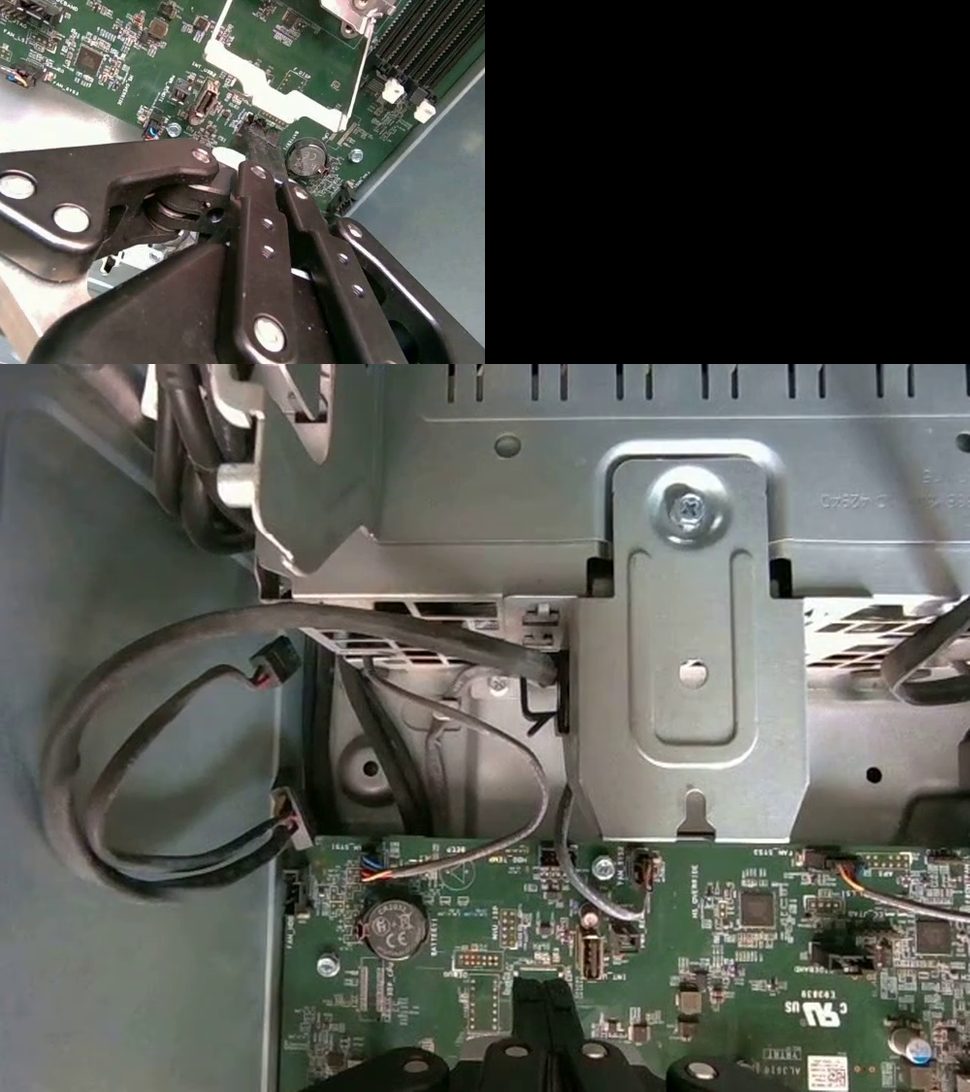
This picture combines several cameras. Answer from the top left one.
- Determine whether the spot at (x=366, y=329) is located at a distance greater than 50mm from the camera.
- yes
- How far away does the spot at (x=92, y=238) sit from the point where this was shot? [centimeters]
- around 6.8cm
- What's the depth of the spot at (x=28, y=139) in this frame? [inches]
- around 8.6in
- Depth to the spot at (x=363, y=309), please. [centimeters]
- around 8.3cm
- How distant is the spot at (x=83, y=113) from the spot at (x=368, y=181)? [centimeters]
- around 16.8cm
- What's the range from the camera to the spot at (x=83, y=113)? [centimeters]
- around 21.1cm
